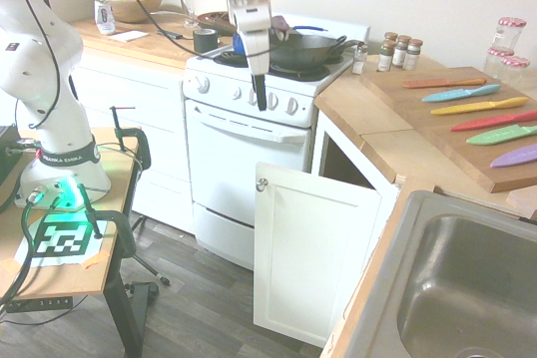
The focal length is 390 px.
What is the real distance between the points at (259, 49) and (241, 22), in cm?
5.6
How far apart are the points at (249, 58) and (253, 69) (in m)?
0.02
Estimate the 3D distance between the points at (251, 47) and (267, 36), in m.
0.04
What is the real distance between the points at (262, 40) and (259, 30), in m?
0.02
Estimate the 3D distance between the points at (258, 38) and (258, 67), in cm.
5.1
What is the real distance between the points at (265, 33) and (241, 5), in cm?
7.3
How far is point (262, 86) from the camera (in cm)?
81.8
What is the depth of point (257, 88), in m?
0.82
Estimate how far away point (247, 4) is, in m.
0.73
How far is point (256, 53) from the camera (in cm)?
73.5
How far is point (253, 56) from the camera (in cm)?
73.8
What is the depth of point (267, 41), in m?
0.73
